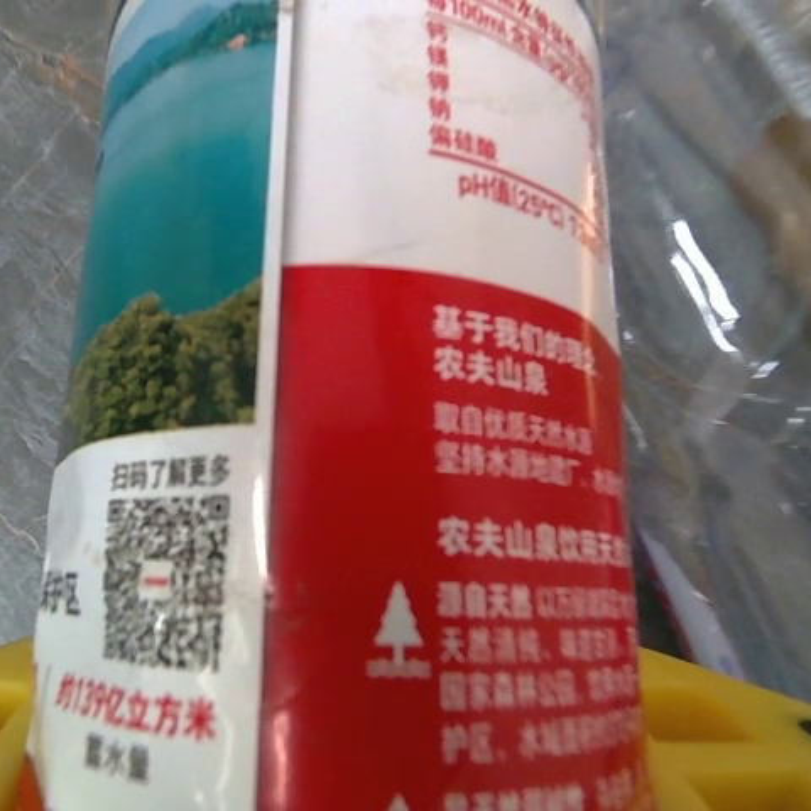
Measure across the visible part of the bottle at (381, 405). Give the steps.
Physical size ≈ 5.2 cm
Edge pixels: (68, 405), (619, 405)
Size in pixels = 619 - 68 = 551 px
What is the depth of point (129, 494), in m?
0.054
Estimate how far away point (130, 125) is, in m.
0.064
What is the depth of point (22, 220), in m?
0.142
